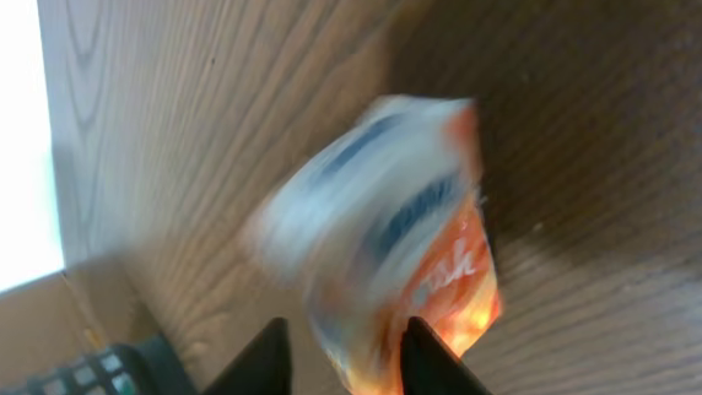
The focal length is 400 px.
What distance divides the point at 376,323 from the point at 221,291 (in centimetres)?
21.6

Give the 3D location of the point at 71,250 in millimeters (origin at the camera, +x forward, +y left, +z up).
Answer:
(643, 460, -88)

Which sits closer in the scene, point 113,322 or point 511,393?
point 511,393

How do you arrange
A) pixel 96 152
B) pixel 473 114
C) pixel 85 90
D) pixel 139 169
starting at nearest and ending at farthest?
pixel 473 114 → pixel 139 169 → pixel 85 90 → pixel 96 152

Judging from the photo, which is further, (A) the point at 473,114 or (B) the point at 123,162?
(B) the point at 123,162

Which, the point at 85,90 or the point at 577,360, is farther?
the point at 85,90

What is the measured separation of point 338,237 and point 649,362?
0.091m

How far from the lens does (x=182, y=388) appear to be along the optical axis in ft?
1.311

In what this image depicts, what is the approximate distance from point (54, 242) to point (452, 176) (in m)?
0.817

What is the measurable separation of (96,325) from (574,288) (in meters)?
0.821

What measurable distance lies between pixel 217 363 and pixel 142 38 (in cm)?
25.7

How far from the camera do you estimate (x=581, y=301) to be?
114 mm

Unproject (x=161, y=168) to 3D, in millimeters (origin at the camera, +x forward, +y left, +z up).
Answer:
(287, 138, 21)

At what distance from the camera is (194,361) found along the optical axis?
0.376 meters

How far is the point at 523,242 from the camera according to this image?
0.395 feet

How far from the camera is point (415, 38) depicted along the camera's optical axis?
0.404 feet

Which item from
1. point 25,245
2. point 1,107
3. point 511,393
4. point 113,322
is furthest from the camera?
point 25,245

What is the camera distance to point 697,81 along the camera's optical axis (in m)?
0.084

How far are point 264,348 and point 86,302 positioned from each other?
0.800 metres

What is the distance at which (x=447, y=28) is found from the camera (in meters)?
0.116

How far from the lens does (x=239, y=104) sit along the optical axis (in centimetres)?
19.6

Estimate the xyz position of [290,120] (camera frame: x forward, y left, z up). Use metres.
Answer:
(0.175, 0.027, 0.034)

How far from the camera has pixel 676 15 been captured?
0.083 meters
